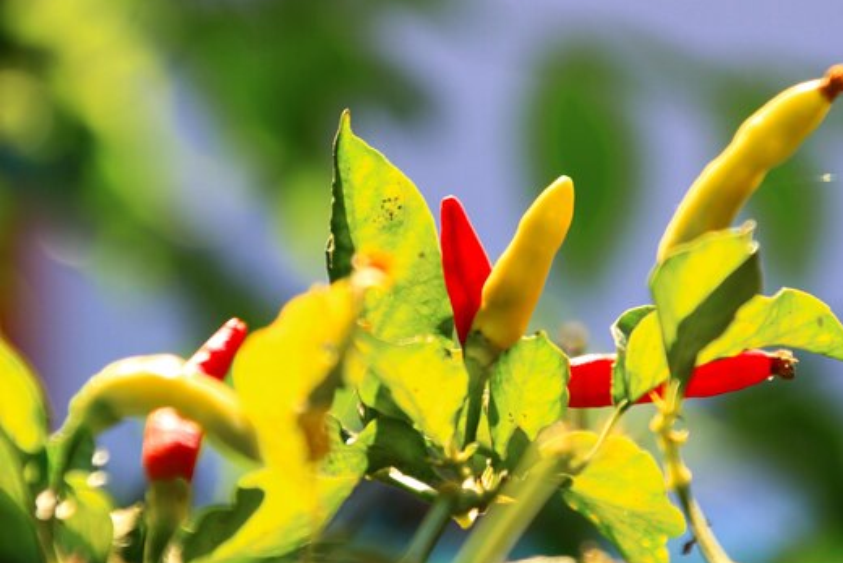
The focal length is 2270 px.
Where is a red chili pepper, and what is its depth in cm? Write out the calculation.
Location: (699, 382)
Endpoints: (568, 385), (795, 367)
Apparent size = sqrt((795 - 568)^2 + (385 - 367)^2) = 228 px
True size: about 4.5 cm
Depth = focal length * true size / apparent size = 2270 * 4.5 / 228 = 44.8 cm
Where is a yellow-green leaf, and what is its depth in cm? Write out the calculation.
Location: (278, 424)
Endpoints: (278, 554), (310, 291)
Apparent size = sqrt((310 - 278)^2 + (554 - 291)^2) = 265 px
True size: about 4.2 cm
Depth = focal length * true size / apparent size = 2270 * 4.2 / 265 = 36.0 cm
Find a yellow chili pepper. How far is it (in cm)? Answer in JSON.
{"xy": [753, 156], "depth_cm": 42.6}
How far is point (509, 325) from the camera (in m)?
0.435
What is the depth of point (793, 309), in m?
0.421
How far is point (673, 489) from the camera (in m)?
0.429
